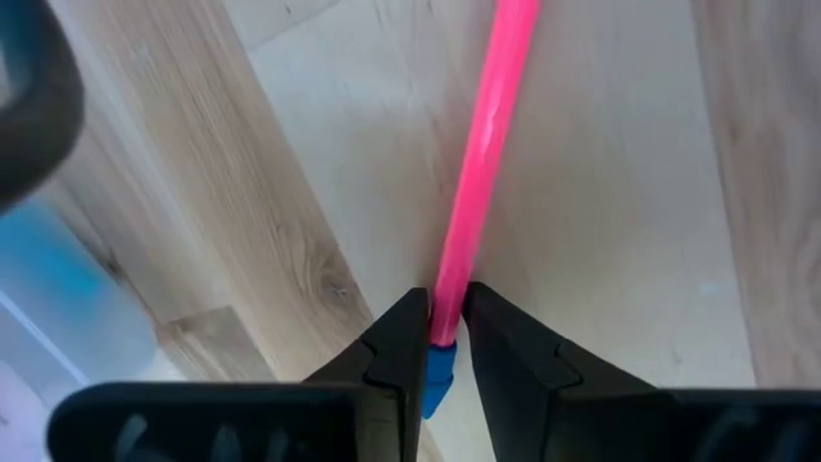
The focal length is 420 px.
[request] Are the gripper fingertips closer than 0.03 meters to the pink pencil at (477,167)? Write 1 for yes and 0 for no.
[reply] 0
